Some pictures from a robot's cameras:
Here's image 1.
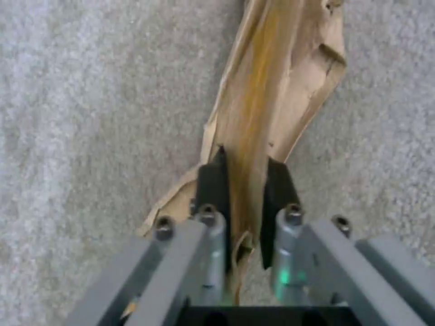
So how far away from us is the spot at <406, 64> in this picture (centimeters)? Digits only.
14.4

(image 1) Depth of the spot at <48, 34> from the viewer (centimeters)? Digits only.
15.3

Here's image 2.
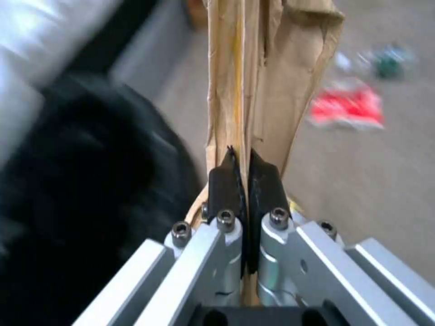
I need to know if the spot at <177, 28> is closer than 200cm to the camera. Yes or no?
Yes

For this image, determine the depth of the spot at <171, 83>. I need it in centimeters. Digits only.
102.4

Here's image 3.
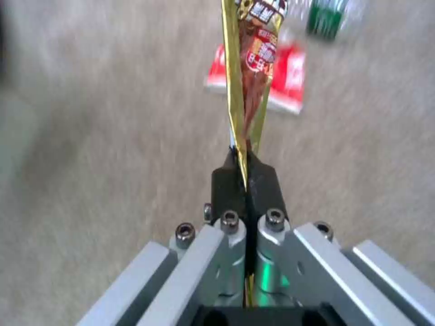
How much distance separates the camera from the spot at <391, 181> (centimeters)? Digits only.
30.8

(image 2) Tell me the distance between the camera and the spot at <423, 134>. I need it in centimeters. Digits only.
52.2

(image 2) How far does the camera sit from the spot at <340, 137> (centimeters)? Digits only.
59.5

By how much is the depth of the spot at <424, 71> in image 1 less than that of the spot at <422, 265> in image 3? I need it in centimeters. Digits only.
12.6

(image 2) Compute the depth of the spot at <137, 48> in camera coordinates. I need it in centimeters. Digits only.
89.1

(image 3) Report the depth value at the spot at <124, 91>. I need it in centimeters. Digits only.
38.3

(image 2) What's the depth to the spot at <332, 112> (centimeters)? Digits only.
62.3

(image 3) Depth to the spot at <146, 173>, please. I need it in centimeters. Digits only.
32.9

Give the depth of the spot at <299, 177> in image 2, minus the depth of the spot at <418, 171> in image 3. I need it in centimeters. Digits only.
26.9

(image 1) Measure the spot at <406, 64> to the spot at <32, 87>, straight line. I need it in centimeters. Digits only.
25.5

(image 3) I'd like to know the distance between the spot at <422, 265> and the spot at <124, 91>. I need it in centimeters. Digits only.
47.0

